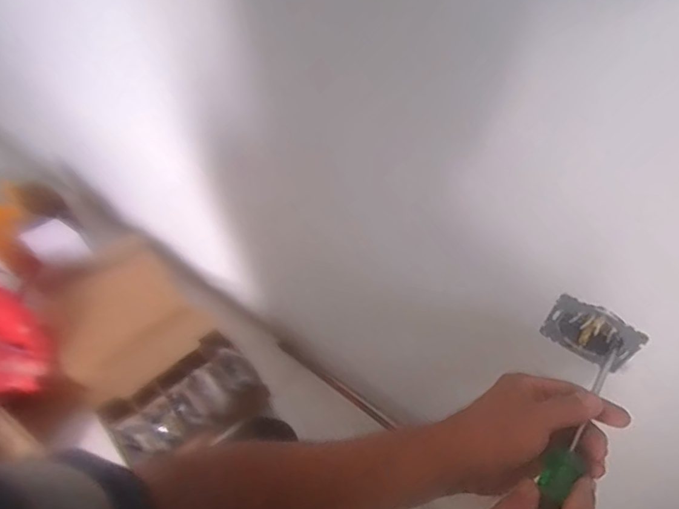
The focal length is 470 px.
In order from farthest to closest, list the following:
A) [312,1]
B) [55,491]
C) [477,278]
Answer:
[477,278], [312,1], [55,491]

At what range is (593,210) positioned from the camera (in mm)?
786

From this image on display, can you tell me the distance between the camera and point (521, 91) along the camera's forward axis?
0.694m

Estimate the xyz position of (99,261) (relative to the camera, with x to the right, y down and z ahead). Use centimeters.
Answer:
(-50.4, 1.4, 98.2)

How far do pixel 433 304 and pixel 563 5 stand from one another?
486 mm

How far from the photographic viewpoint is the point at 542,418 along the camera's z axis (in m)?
0.364

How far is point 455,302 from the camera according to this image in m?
0.814

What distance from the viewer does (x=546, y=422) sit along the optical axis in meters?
0.363

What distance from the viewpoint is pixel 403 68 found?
0.565 meters

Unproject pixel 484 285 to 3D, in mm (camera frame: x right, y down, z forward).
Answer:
(245, 53, 797)

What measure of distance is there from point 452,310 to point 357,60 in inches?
18.28

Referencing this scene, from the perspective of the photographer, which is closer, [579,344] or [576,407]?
[576,407]

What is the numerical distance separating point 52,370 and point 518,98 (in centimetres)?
89.5

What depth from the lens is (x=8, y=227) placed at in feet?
3.555

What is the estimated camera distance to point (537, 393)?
0.380 m

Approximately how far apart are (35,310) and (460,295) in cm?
86.5

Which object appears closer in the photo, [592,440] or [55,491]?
[55,491]

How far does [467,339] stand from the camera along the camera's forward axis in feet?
2.715

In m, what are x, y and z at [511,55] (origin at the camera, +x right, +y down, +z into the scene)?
(0.237, -0.274, 0.650)

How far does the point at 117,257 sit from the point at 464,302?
2.303ft

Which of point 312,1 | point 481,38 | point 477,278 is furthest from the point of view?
point 477,278

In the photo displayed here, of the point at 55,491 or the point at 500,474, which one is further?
the point at 500,474

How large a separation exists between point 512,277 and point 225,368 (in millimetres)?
545
